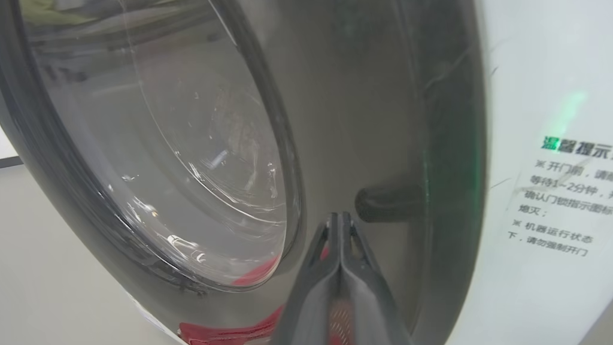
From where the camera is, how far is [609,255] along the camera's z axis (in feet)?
0.255

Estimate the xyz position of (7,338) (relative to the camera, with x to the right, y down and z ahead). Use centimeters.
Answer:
(-58.7, 32.6, 57.9)

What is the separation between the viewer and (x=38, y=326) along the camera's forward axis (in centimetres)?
60.3

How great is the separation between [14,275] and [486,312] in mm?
1031

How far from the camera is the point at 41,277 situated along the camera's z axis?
28.57 inches

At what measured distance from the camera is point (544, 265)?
0.289 feet

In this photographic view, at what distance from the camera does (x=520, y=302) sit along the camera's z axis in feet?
0.324

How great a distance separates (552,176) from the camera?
0.078 meters

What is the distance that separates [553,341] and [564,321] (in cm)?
1.1

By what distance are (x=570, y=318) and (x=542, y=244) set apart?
0.111ft

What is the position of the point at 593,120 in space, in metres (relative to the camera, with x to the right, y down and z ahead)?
(0.075, -0.014, 0.069)

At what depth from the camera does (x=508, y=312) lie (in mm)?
104

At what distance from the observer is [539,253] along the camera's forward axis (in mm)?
88

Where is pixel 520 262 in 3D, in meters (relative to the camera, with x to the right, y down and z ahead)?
(0.073, 0.031, 0.093)

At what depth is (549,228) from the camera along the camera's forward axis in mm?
84
